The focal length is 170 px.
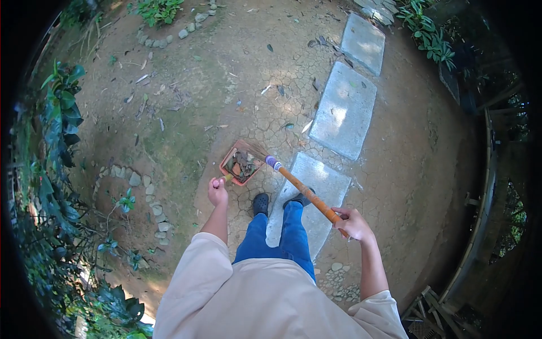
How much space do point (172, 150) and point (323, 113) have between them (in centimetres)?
127.0

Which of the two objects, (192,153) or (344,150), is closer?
(192,153)

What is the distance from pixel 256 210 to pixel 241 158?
1.333 feet

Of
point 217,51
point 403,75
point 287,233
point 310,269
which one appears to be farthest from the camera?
point 403,75

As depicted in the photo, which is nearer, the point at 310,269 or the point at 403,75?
the point at 310,269

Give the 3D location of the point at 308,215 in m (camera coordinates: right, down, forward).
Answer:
(0.278, 0.333, 1.366)

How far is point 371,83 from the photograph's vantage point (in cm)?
141.2

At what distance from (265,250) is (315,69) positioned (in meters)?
1.499

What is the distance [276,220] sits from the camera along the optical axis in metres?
1.324

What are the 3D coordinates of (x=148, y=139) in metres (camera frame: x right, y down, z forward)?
(-1.080, -0.299, 1.189)

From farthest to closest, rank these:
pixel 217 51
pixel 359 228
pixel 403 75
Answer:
pixel 403 75 → pixel 217 51 → pixel 359 228

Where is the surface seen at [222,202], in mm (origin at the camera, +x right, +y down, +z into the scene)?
(-173, 98, 567)

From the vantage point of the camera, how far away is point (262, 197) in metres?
1.321

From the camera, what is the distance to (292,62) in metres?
1.322

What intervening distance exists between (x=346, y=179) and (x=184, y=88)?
1591 millimetres

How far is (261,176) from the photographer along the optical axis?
4.381 ft

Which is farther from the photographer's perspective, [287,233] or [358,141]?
[358,141]

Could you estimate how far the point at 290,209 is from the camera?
1.191 m

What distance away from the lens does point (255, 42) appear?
1264 mm

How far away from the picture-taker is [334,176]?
137.5 centimetres

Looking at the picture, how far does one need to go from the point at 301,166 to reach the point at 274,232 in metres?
0.569

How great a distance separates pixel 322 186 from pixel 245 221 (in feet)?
2.245

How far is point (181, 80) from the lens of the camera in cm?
119.0
